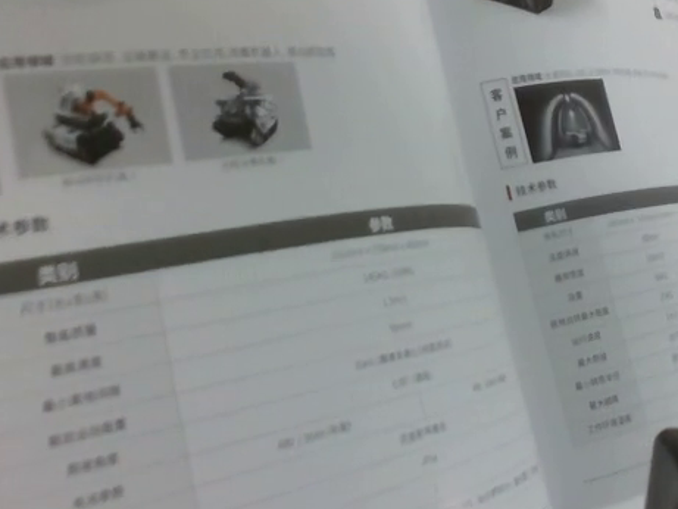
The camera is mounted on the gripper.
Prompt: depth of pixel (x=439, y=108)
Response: 13.1 inches

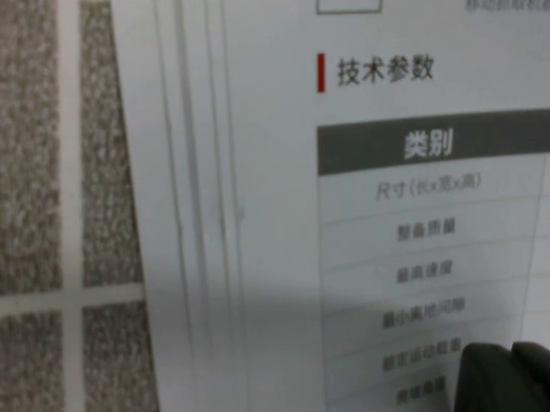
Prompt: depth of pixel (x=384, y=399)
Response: 4.2 inches

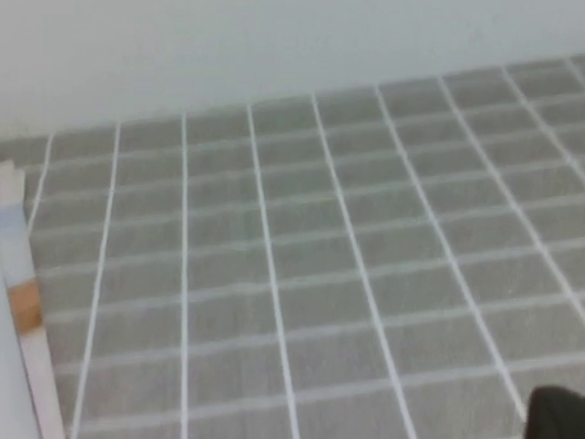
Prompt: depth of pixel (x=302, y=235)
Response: 17.7 inches

